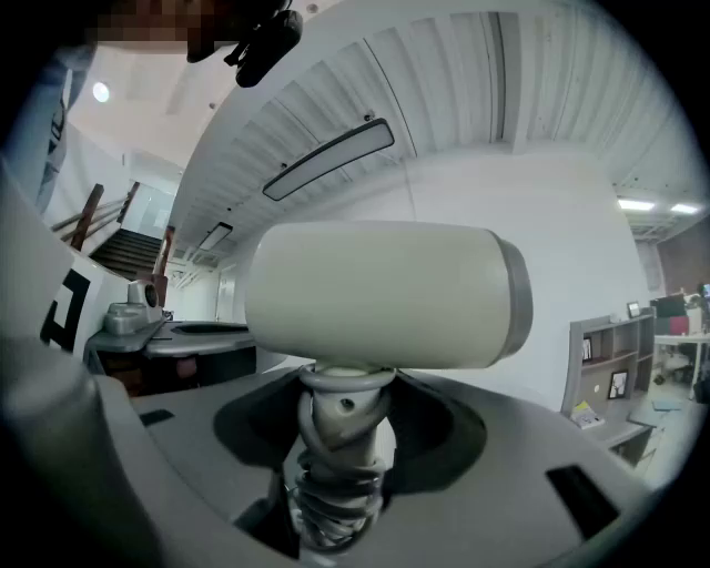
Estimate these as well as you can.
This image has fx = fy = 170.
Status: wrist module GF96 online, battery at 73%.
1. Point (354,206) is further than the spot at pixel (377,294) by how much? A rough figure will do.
about 1466 mm
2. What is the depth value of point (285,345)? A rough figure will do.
about 69 mm
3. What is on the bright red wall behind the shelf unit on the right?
The wall behind it is white, not red.
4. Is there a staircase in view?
Yes, on the left side.
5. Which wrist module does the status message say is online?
GF96
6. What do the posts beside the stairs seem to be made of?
The posts seem to be made of brown wood.
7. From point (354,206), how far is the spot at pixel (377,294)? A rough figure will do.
about 1643 mm
